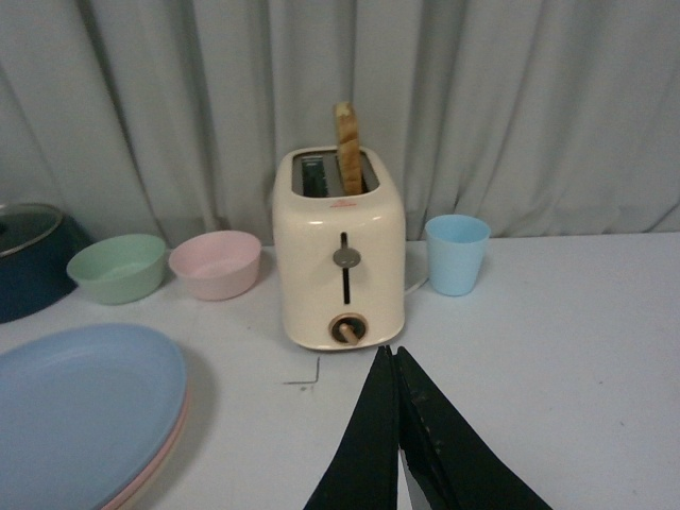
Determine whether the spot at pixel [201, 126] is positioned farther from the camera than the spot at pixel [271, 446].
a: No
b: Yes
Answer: b
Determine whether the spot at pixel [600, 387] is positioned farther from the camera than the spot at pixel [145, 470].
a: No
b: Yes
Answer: b
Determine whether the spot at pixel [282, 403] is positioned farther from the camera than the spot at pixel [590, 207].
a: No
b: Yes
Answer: a
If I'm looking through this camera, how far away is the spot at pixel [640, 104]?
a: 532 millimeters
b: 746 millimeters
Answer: a
